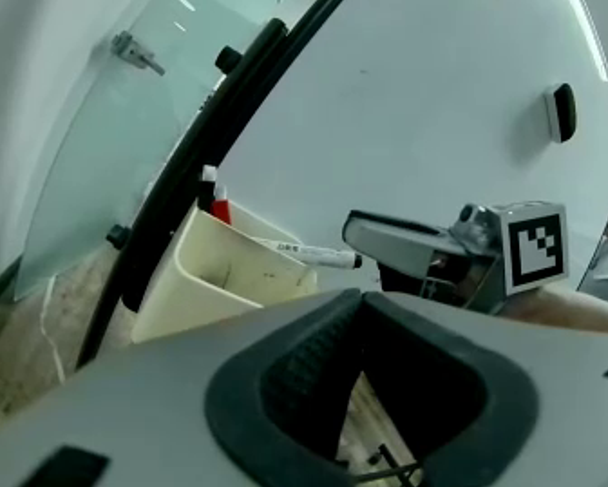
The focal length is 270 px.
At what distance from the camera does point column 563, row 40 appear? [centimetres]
27
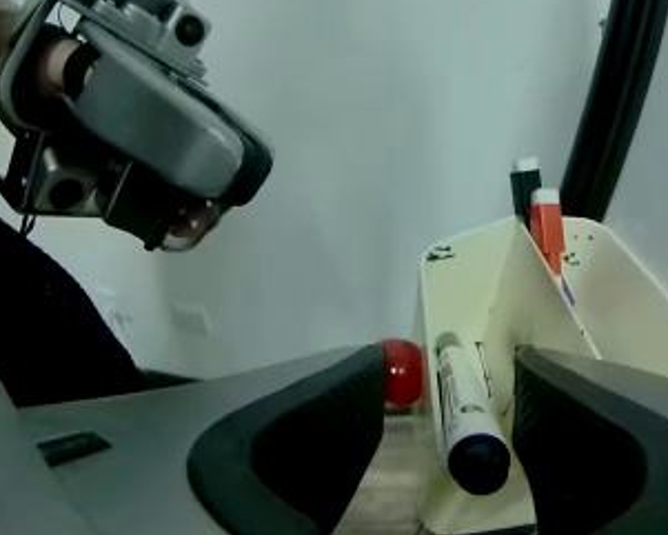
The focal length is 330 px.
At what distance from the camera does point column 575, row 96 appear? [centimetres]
45
